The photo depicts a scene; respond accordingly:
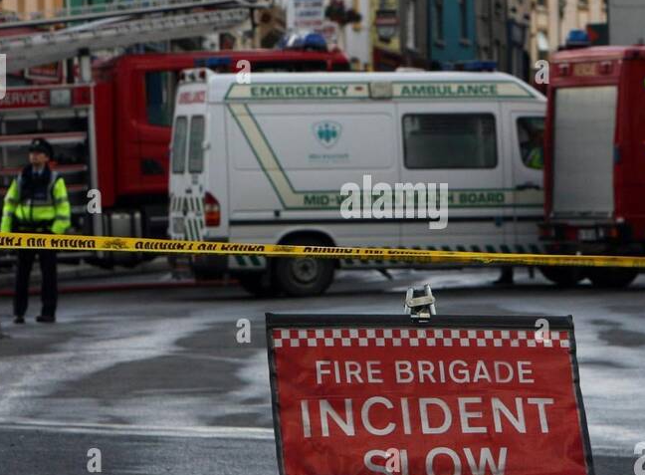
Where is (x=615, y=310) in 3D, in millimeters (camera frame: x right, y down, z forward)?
(3023, 750, 23444)

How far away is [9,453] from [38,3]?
120ft

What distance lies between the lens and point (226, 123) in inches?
1058

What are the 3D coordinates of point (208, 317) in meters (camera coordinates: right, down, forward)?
(-1.17, 0.82, 23.50)

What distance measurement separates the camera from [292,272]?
2665cm

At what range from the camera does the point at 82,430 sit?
1380 centimetres

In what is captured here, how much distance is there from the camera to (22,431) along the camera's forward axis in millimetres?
13690

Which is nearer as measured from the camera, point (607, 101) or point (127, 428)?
point (127, 428)

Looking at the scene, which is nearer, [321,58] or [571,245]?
[571,245]

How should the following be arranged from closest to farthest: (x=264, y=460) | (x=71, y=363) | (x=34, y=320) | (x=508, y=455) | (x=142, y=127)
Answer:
(x=508, y=455) → (x=264, y=460) → (x=71, y=363) → (x=34, y=320) → (x=142, y=127)

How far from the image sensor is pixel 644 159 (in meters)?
26.1

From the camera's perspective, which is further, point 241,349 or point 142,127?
point 142,127

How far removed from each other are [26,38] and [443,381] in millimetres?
25633

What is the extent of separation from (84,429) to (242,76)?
43.9ft

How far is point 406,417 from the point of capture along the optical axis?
7.78 m

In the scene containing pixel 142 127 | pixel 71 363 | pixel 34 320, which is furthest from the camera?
pixel 142 127

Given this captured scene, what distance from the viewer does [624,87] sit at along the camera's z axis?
25991 millimetres

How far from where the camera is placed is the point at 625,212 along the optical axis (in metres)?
26.0

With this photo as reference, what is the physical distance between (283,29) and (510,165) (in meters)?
42.5

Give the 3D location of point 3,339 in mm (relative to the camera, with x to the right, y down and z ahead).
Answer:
(-2897, 923, 20816)

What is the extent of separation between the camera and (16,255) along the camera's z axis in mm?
27896

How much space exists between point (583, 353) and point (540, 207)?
357 inches

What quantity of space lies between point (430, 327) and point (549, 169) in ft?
63.1
